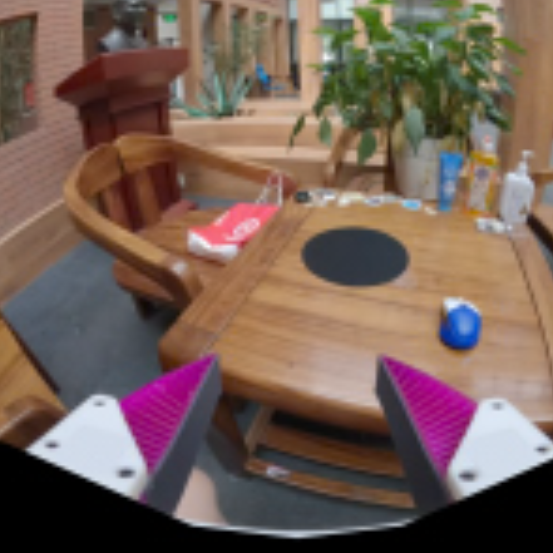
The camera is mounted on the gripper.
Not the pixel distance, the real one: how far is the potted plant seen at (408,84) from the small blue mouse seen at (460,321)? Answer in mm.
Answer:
955
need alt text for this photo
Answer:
Gripper fingers in front of a wooden table with a black round mat, bottles and a leafy potted plant behind.
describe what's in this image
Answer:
A gripper with two magenta-padded fingers faces a wooden table holding a round black mat, a blue and white mouse-like object and some bottles, with wooden chairs, a red and white bag and leafy plants around it.
